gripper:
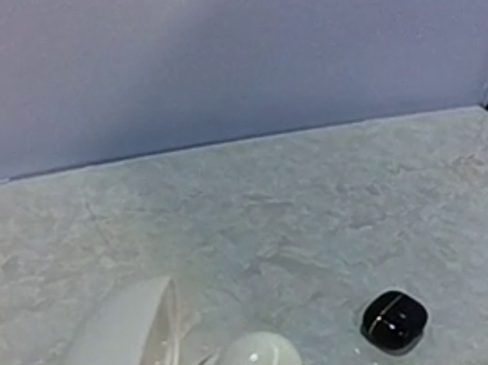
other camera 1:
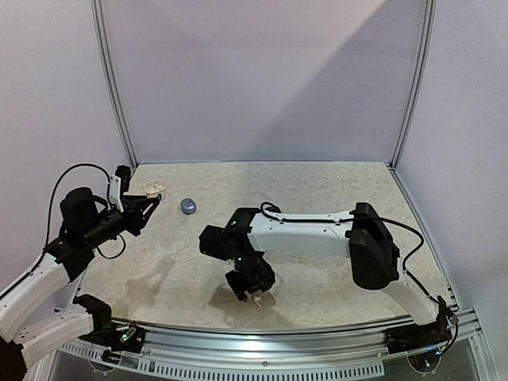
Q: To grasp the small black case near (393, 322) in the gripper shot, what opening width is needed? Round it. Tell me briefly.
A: Around 5 centimeters across.
